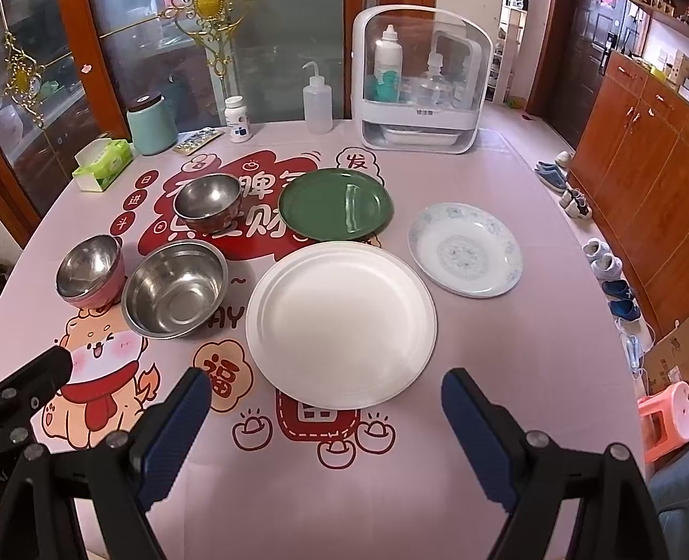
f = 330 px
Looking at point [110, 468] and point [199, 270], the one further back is point [199, 270].
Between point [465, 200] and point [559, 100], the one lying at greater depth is point [559, 100].
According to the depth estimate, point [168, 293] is 16.1 inches from the camera.
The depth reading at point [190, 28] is 20.1 inches.
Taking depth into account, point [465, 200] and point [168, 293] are 20.1 inches apart.
